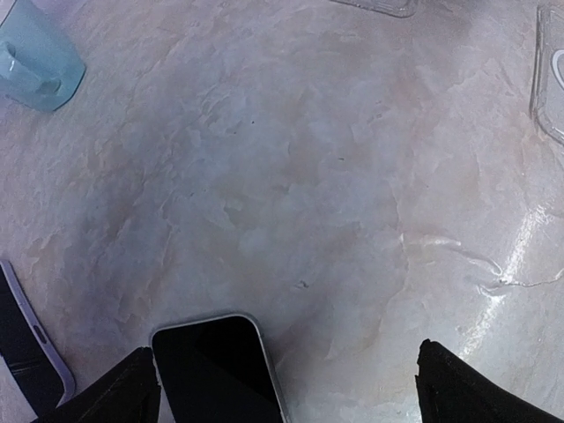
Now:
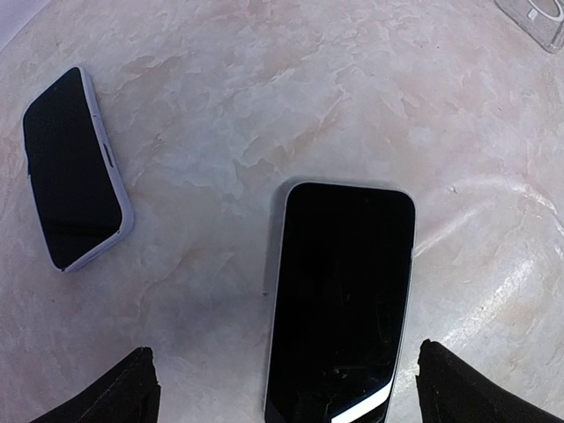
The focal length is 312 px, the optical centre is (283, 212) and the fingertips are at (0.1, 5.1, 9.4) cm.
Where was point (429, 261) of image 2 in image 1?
[300, 364]
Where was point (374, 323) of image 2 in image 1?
out of view
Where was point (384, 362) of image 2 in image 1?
out of view
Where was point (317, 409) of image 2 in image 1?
out of view
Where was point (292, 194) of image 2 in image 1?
[153, 343]
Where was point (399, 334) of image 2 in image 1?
out of view
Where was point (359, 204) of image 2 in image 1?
[206, 337]
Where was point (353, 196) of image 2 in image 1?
[198, 333]
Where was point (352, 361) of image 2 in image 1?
out of view
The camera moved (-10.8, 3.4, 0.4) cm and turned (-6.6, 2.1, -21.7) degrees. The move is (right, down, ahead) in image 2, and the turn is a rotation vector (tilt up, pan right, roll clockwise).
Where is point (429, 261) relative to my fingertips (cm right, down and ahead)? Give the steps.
Same point in image 1: (300, 364)
Lens distortion: too large to triangulate
Estimated depth ≈ 16.2 cm
Right of the camera ≈ 8.3 cm
Down from the camera ≈ 2.8 cm
Offset = (right, down, depth) − fingertips = (8.3, 2.8, 16.2) − (0.1, 5.1, 9.4) = (8.2, -2.3, 6.8) cm
Is that point where the fingertips would close? no
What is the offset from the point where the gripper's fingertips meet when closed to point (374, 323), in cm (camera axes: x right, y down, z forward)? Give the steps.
Same point in image 1: out of view, so can't triangulate
Estimated depth ≈ 15.3 cm
Right of the camera ≈ 4.8 cm
Down from the camera ≈ 5.9 cm
Offset = (right, down, depth) − fingertips = (4.8, 5.9, 15.3) − (0.1, 5.1, 9.4) = (4.7, 0.8, 5.9) cm
Is that point where the fingertips would close? no
